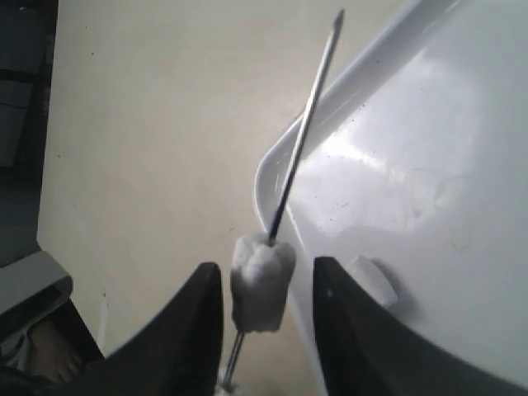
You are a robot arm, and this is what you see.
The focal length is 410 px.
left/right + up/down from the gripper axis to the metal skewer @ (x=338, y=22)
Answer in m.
Go 0.039 m to the right and 0.076 m up.
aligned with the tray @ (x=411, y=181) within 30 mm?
No
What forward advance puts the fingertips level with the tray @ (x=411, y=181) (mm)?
68 mm.
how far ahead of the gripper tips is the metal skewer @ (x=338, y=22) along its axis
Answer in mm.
I'd say 128 mm.
